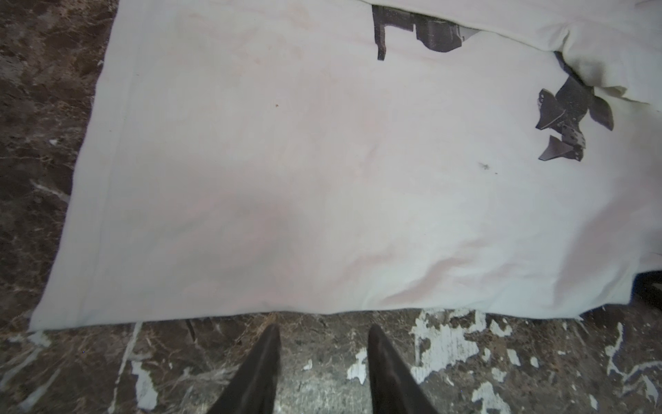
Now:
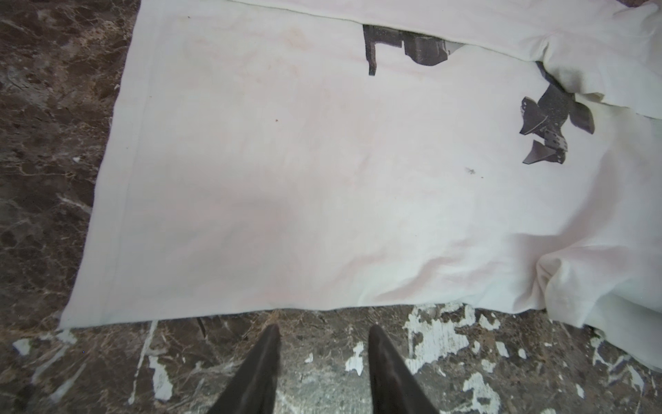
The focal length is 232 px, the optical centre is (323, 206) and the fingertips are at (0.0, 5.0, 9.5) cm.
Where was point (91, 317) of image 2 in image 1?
[66, 317]
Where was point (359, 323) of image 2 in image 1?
[362, 328]
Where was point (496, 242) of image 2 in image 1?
[510, 243]
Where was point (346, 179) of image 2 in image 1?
[351, 173]
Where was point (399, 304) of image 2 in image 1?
[405, 307]
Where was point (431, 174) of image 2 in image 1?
[442, 168]
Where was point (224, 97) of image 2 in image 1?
[219, 78]
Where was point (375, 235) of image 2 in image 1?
[381, 233]
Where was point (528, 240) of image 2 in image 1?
[544, 242]
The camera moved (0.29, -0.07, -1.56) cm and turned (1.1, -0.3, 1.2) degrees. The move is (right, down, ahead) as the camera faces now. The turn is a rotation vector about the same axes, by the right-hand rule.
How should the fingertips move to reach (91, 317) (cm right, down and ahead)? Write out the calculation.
In image 1: (66, 317)
Lens distortion: small
With the camera's turn undone = (66, 317) rotated by (-1.1, 0.3, -1.2) degrees = (69, 327)
Parallax in x = 69 - 91 = -22 px
Pixels from centre = 69 - 323 = -254 px
Depth = (focal length · move right - pixels from centre · move ahead) / parallax = (232 · 0.29 - (-254) · (-1.56)) / (-22) = (67.28 - 396.24) / (-22) = -328.96 / (-22) = 15.0 cm
Right of the camera ≈ -15.1 cm
Down from the camera ≈ 6.8 cm
From the fingertips = (right, down, depth) - fingertips = (-15.1, 6.8, 15.0) - (0.0, 5.0, 9.5) = (-15.1, 1.8, 5.5) cm
Would the fingertips close on that exact spot? no
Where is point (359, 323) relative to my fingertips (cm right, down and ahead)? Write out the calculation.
In image 1: (362, 328)
Lens distortion: small
With the camera's turn undone = (362, 328) rotated by (-1.1, 0.3, -1.2) degrees = (366, 333)
Parallax in y = 333 - 323 = 10 px
Pixels from centre = 333 - 206 = 127 px
Depth = (focal length · move down - pixels from centre · move ahead) / parallax = (232 · (-0.07) - 127 · (-1.56)) / 10 = (-16.24 - (-198.12)) / 10 = 181.88 / 10 = 18.2 cm
Right of the camera ≈ 2.8 cm
Down from the camera ≈ 8.6 cm
From the fingertips = (right, down, depth) - fingertips = (2.8, 8.6, 18.2) - (0.0, 5.0, 9.5) = (2.8, 3.6, 8.7) cm
Would the fingertips close on that exact spot? no
